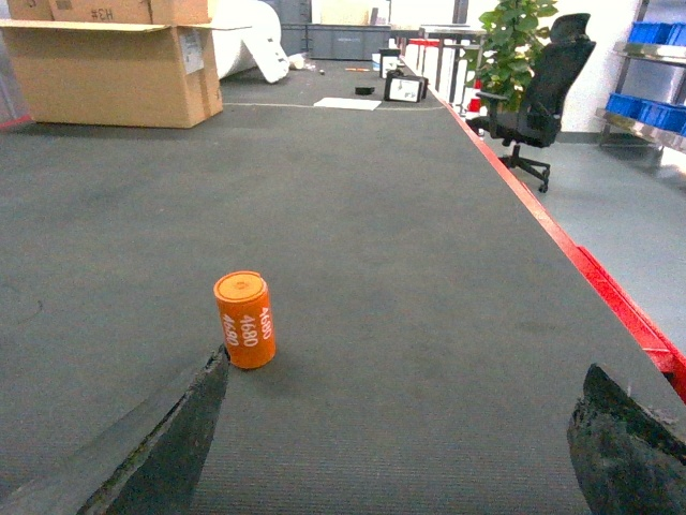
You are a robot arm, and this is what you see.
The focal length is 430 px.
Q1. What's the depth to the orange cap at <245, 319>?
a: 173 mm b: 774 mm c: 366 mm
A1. c

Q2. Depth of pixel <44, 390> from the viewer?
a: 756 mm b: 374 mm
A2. b

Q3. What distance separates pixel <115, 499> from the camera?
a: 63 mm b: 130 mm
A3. a

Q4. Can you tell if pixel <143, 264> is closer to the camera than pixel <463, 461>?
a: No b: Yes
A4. a

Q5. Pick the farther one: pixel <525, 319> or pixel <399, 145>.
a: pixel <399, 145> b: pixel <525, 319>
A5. a

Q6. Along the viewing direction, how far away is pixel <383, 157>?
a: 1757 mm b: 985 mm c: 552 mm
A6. b

